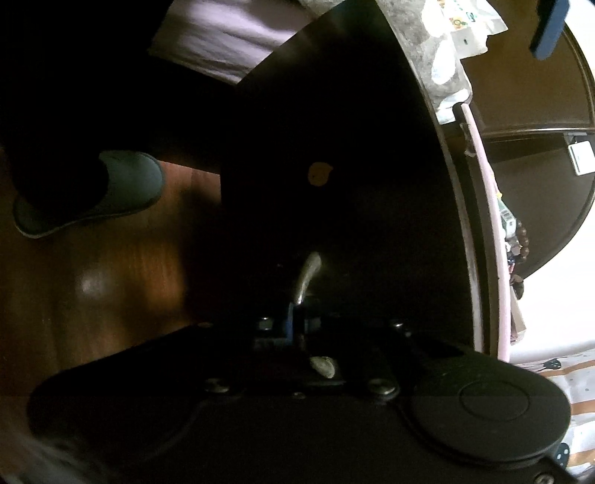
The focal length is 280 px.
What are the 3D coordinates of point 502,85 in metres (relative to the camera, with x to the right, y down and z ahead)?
(0.452, -0.355, 0.421)

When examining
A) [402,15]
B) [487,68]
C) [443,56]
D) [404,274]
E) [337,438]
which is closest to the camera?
[337,438]

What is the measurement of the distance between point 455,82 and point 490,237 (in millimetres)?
283

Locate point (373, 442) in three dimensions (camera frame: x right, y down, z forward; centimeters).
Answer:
(1.3, 3.6, 3.9)

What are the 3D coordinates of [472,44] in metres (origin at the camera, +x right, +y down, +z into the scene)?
(0.303, -0.351, 0.322)

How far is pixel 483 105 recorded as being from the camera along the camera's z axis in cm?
44.1

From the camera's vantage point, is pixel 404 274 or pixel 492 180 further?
pixel 492 180

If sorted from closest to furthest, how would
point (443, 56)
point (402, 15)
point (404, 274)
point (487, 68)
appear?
point (404, 274) → point (402, 15) → point (443, 56) → point (487, 68)

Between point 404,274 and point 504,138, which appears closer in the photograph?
point 404,274

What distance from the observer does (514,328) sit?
333mm

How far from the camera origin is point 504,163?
556 millimetres

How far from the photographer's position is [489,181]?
0.296m

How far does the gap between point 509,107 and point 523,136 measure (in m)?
0.070

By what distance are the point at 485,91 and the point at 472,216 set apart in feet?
1.206

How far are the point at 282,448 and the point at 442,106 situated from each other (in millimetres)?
544

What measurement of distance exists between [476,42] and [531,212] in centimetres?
43.5

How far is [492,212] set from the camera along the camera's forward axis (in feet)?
0.956

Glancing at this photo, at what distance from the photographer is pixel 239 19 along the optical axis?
18.9 cm

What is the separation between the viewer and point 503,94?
42.2 centimetres

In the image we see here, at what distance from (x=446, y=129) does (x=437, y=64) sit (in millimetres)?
106

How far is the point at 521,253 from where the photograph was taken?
0.400 meters

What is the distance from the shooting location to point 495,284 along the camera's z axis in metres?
0.285

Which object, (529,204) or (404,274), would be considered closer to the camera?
(404,274)
